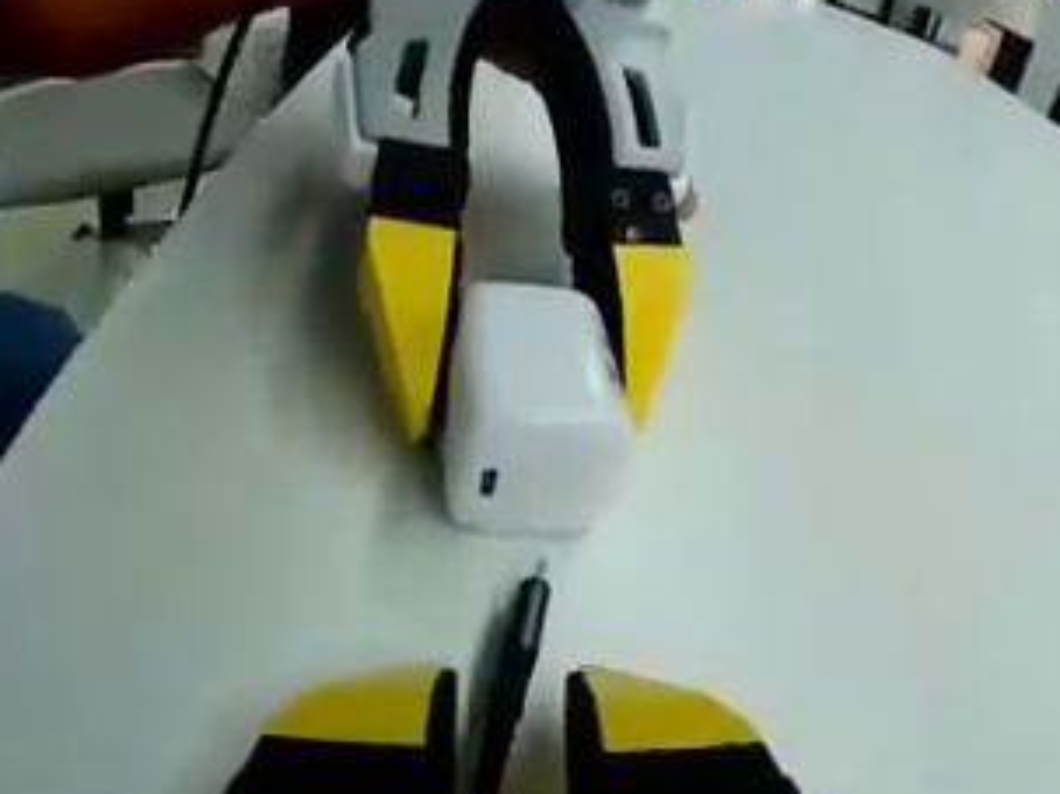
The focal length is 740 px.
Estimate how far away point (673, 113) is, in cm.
20.6
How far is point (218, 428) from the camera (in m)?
0.17
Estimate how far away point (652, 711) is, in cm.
9.5
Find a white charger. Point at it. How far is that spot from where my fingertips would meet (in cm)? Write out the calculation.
Where the fingertips would meet: at (571, 644), depth ≈ 12.8 cm
White charger: at (533, 445), depth ≈ 15.1 cm
Forward = object depth - fingertip depth = 15.1 - 12.8 = 2.3 cm
Right of the fingertips ≈ -0.6 cm
Down from the fingertips ≈ -3.4 cm
Straight-line distance = sqrt(forward^2 + right^2 + down^2) = sqrt(2.3^2 + (-0.6)^2 + (-3.4)^2) = 4.1 cm
